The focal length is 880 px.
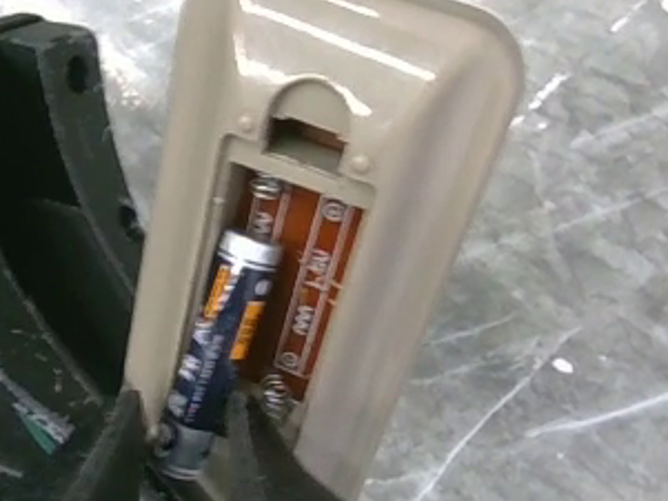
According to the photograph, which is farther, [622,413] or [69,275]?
[622,413]

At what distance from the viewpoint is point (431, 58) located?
0.367ft

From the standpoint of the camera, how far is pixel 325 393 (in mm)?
131

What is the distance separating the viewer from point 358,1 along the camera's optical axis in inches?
4.52

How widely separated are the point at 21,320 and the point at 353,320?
60 mm

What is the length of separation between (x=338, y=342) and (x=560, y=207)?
0.825 feet

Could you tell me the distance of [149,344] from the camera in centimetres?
13.6

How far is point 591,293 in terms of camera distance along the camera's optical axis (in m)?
0.363

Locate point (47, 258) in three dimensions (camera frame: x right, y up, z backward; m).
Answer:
(-0.059, -0.001, -0.175)

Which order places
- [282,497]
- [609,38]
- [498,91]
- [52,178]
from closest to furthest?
[282,497] → [498,91] → [52,178] → [609,38]

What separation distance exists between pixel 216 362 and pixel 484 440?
0.264 m

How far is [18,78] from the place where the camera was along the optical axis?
0.532 ft

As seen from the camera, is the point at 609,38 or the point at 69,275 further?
the point at 609,38

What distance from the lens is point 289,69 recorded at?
0.115m

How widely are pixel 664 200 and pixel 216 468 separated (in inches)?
10.29

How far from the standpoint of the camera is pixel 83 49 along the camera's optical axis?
0.171m

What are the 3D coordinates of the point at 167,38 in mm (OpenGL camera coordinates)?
(-71, 90, -372)

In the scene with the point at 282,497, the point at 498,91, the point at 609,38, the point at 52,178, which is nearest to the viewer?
the point at 282,497

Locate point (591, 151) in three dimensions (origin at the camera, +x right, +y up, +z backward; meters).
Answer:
(0.098, 0.038, -0.357)

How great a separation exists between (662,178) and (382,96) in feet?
0.885

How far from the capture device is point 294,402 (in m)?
0.135

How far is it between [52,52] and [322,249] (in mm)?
74

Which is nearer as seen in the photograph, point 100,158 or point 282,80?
point 282,80
